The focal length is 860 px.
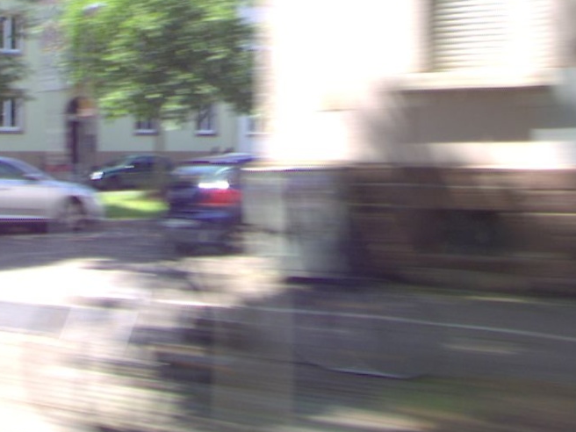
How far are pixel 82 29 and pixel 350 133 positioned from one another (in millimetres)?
16210

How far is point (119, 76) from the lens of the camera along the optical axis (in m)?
22.8

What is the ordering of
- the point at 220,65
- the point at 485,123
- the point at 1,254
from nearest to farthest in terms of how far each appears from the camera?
the point at 485,123 < the point at 1,254 < the point at 220,65

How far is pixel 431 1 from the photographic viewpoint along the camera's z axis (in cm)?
845

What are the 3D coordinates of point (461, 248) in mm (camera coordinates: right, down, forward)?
(1574, 276, 8487)

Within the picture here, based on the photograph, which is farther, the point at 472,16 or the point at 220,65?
the point at 220,65

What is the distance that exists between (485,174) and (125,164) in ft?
92.2

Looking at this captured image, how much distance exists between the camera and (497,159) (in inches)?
326

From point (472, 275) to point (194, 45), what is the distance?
14.9 metres

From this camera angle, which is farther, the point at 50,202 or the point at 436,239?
the point at 50,202

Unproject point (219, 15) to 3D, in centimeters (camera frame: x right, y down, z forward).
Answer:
(-176, -499, 2201)

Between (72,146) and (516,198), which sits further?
(72,146)

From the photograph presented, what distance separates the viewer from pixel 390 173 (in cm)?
855

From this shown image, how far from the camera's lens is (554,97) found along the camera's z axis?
803cm

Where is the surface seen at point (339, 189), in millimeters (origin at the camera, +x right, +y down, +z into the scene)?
(469, -255, 8523)

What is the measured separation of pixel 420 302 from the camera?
25.2 feet

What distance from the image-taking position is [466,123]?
329 inches

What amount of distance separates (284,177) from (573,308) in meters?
2.69

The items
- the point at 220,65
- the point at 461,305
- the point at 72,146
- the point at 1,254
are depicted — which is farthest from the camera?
the point at 72,146

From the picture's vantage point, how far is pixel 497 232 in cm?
837

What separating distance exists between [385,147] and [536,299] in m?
1.88

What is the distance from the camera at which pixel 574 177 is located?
7967mm

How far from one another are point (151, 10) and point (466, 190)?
606 inches
